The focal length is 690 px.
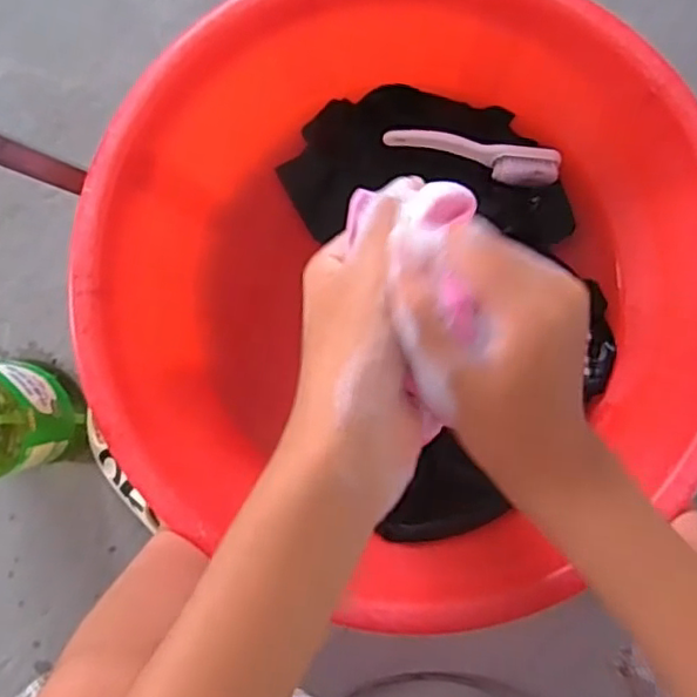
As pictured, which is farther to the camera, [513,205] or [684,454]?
[513,205]

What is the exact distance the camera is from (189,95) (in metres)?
0.617

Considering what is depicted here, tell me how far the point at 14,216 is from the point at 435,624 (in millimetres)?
611

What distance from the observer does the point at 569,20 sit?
0.584 m

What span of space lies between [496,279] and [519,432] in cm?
5.7

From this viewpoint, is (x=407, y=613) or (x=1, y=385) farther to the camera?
(x=1, y=385)

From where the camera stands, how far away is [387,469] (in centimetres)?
26.3

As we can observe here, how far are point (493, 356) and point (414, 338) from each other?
28mm

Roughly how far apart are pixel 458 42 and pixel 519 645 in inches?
24.86

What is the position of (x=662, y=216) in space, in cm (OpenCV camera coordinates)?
(30.5, -12.8, 64.8)

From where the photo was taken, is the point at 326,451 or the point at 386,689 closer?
the point at 326,451

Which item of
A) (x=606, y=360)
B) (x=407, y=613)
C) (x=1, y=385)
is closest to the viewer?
(x=407, y=613)

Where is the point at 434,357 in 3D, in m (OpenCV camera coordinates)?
(0.030, 0.003, 0.241)

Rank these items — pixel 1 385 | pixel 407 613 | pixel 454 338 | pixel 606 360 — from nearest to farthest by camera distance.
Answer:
pixel 454 338 < pixel 407 613 < pixel 1 385 < pixel 606 360

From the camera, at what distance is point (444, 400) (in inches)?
9.81

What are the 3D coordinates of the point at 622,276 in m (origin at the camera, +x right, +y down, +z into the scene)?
(0.292, -0.077, 0.717)

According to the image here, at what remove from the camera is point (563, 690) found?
29.31 inches

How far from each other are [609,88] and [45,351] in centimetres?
64.3

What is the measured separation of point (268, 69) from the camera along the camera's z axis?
2.168ft

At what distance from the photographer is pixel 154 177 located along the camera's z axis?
0.632 m

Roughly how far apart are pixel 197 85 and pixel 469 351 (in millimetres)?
483

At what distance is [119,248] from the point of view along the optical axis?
24.29 inches

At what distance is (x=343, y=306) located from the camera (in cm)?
25.2
